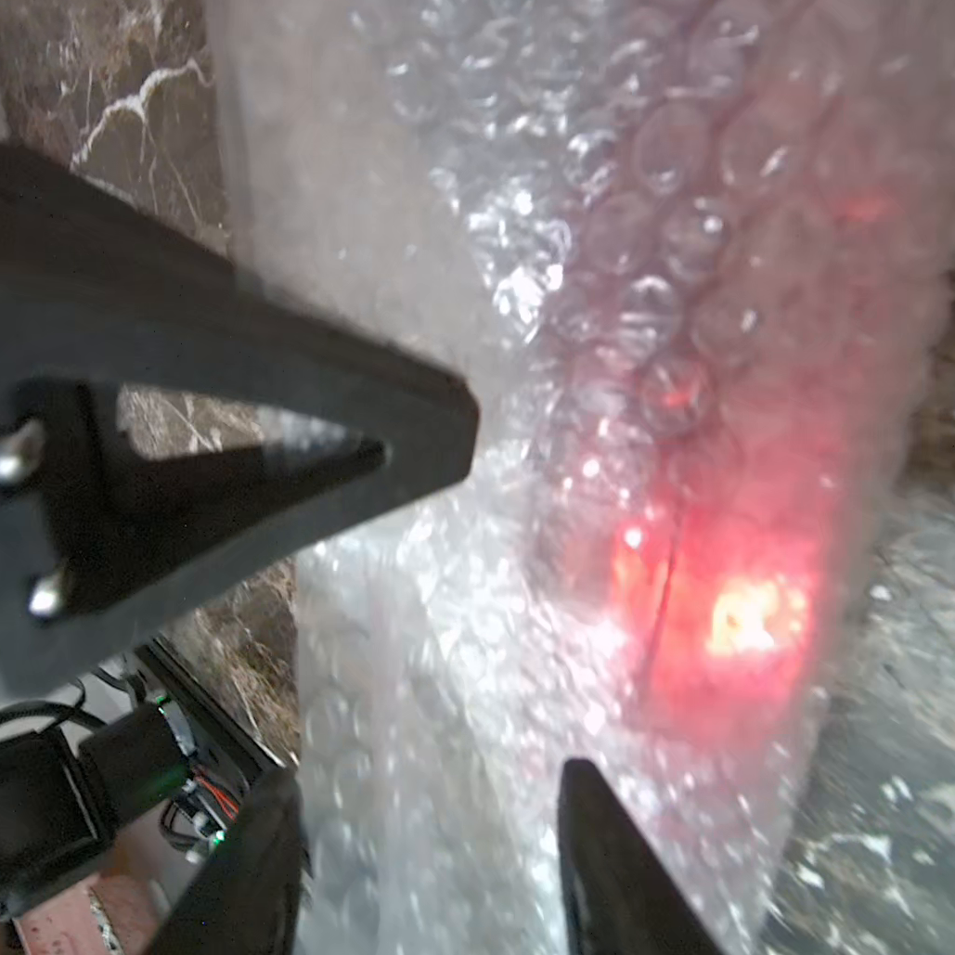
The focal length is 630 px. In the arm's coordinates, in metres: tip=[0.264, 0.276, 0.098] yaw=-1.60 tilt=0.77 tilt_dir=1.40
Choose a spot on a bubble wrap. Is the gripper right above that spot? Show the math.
Bubble wrap: at (613, 133)
Going straight down, the gripper lands at: (678, 568)
Offset right in the image ~ -0.025 m
Offset up in the image ~ 0.091 m
Image right, in the arm's axes = (cos(yaw), sin(yaw)) = (cos(-1.60), sin(-1.60)) = (-0.029, -1.000)
Image up, in the arm's axes = (-sin(yaw), cos(yaw)) = (1.000, -0.029)
Move = offset right * image right + offset up * image up = -0.025 * (-0.029, -1.000) + 0.091 * (1.000, -0.029) = (0.092, 0.022) m
Target = tip + move = (0.264, 0.276) + (0.092, 0.022) = (0.356, 0.298) m
Length of the move = sqrt(0.092**2 + 0.022**2) = 0.095 m
Lined up (within 0.02 m)? 0.095 >= 0.02, so no
